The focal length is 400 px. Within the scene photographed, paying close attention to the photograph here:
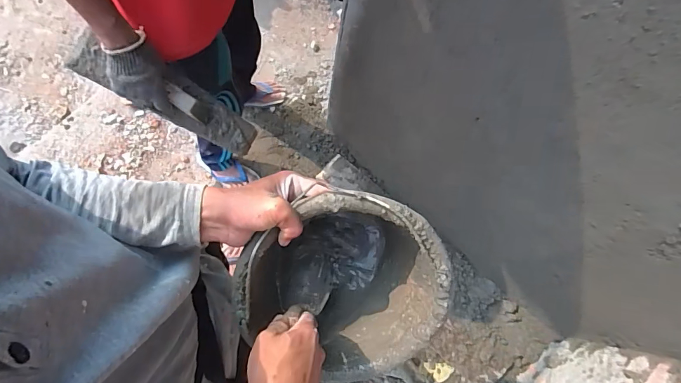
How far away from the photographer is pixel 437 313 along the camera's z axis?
1.563ft

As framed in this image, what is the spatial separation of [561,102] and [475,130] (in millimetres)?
212

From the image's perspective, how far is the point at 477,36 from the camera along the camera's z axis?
2.262 ft

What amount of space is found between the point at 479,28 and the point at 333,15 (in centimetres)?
114.7

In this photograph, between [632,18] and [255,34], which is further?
[255,34]

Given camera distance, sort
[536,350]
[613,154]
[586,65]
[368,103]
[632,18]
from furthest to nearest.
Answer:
[536,350] > [368,103] > [613,154] > [586,65] > [632,18]

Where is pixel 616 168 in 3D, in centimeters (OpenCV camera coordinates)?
(44.3, -3.7, 69.3)

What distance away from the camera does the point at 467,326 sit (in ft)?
4.452

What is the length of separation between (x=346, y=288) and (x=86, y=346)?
39.5 centimetres

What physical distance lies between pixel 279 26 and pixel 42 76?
1048 millimetres

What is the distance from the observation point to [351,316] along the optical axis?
22.24 inches

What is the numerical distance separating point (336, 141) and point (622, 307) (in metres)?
0.956

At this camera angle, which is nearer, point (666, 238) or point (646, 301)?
point (666, 238)

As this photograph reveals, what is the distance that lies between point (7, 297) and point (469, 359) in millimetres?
1377

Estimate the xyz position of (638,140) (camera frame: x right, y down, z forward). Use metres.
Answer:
(0.431, -0.073, 0.630)

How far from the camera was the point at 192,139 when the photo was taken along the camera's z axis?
4.923ft

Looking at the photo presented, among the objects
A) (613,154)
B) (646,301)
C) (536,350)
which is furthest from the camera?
(536,350)

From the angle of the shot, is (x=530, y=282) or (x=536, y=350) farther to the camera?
(x=536, y=350)

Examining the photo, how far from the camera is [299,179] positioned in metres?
0.424

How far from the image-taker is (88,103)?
1473 mm

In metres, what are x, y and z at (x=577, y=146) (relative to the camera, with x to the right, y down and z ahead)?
(0.398, -0.074, 0.720)

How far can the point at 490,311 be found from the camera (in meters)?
1.367

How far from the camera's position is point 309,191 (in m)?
0.418
